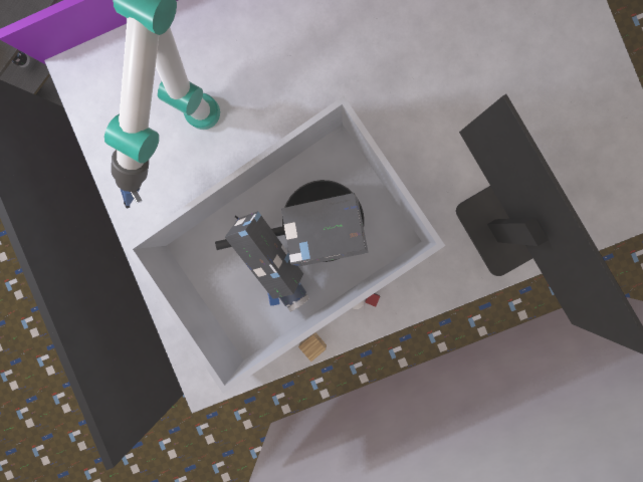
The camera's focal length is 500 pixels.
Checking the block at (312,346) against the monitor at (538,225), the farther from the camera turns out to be the block.
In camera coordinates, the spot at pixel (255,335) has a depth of 135 cm.
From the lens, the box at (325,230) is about 112 cm away.
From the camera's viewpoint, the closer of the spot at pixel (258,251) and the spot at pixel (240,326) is the spot at pixel (258,251).
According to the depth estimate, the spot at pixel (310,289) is 134 cm from the camera.
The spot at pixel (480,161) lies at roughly 116 cm from the camera.
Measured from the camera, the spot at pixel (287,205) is 124 cm away.
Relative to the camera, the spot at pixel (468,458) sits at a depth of 121 cm.
